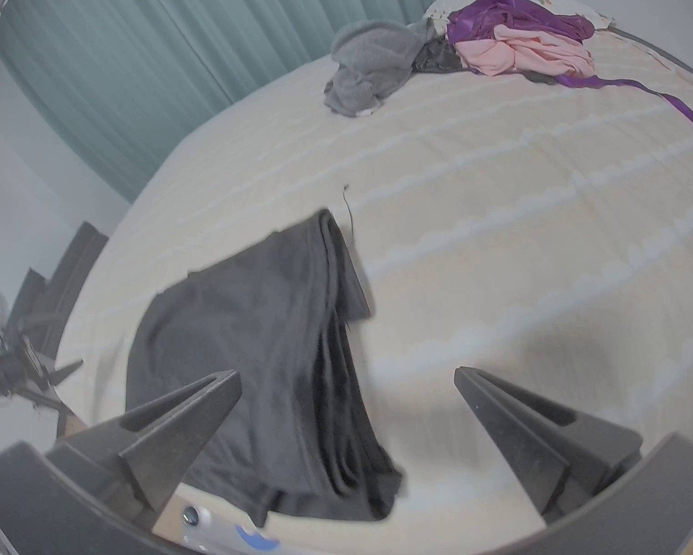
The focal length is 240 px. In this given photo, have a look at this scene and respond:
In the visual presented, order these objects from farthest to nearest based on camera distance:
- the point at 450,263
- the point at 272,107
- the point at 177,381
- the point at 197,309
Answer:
the point at 272,107 > the point at 197,309 > the point at 177,381 > the point at 450,263

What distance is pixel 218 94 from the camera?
116.5 centimetres

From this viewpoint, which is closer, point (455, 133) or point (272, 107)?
point (455, 133)

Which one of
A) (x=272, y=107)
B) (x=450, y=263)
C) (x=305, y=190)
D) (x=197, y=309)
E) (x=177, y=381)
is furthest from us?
(x=272, y=107)

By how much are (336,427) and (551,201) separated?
0.222 m

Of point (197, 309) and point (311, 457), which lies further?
point (197, 309)

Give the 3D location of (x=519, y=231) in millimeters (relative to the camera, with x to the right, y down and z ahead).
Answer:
(127, -31, 147)

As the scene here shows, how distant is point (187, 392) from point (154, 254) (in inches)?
17.76

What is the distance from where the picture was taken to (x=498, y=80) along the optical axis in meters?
0.247

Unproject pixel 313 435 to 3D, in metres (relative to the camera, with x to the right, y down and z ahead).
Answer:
(-0.019, 0.094, 0.127)

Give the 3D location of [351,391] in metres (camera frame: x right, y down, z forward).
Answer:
(0.003, 0.070, 0.138)

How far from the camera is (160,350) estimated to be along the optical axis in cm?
21.6

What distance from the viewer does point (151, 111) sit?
1.142 metres

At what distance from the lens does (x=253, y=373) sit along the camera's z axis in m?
0.162

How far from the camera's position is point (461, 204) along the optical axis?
17.8 cm

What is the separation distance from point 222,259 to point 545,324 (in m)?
0.315

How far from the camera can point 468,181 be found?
185 millimetres

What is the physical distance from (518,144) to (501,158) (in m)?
0.031

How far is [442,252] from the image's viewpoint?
0.166 meters

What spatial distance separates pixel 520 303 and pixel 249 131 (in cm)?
65.6

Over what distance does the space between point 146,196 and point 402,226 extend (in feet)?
3.370

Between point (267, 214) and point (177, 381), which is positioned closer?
point (177, 381)

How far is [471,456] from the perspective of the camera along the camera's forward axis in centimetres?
9.9
